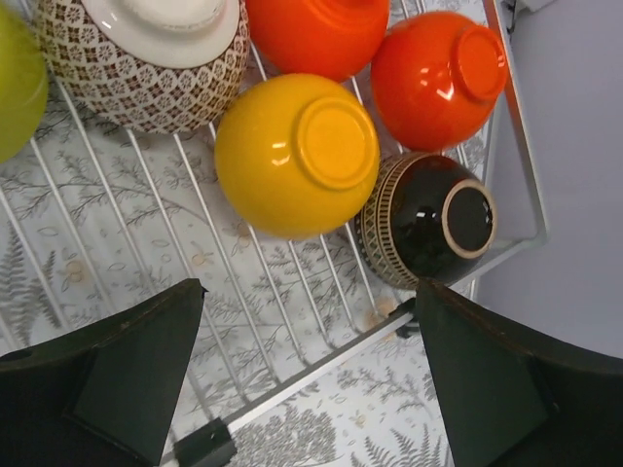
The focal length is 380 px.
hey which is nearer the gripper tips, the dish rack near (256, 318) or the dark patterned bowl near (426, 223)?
the dark patterned bowl

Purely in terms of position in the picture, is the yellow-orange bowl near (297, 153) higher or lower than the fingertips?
higher

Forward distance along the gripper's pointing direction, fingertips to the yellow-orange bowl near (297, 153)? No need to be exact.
8 cm

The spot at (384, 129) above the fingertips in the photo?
yes

